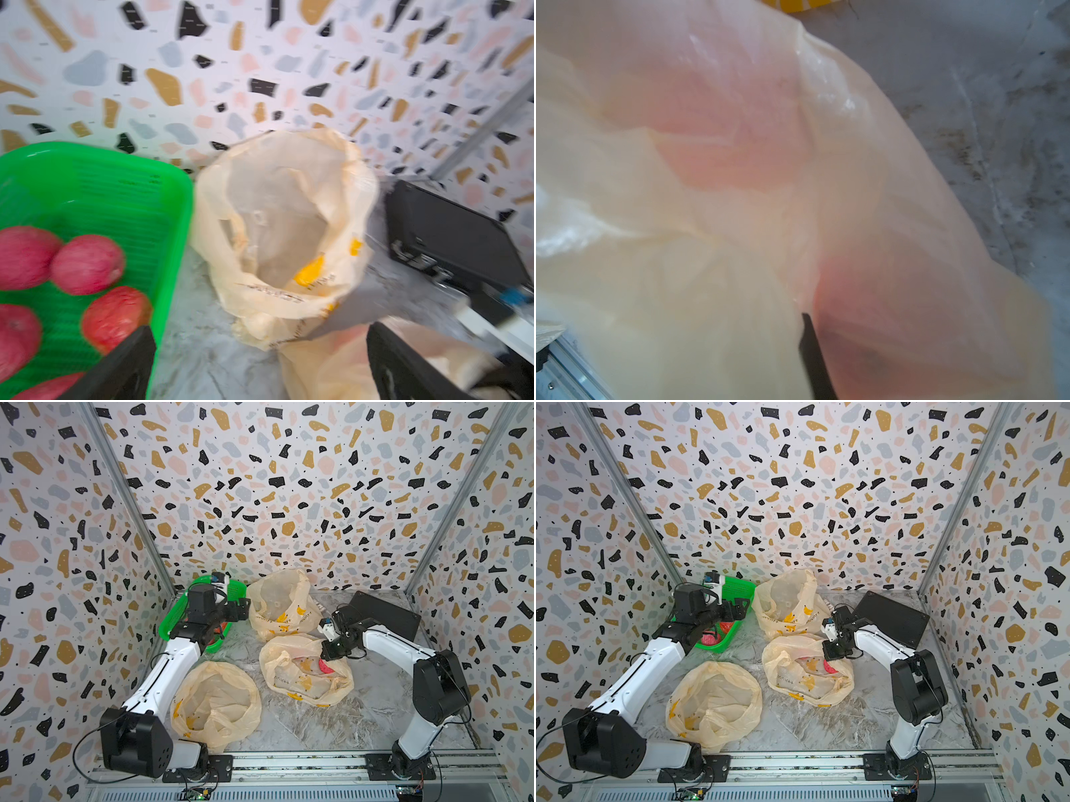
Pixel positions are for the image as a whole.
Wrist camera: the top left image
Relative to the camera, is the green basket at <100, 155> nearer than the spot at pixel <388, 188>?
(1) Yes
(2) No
(1)
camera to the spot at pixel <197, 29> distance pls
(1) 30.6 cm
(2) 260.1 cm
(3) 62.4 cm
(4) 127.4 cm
(1)
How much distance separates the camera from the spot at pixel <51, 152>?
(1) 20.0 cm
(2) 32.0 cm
(2)
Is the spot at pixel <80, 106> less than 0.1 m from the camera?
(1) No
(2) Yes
(1)
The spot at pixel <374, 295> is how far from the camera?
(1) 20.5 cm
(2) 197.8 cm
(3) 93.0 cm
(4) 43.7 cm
(4)
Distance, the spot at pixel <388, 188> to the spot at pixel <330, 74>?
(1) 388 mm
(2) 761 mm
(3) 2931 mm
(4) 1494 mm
(1)
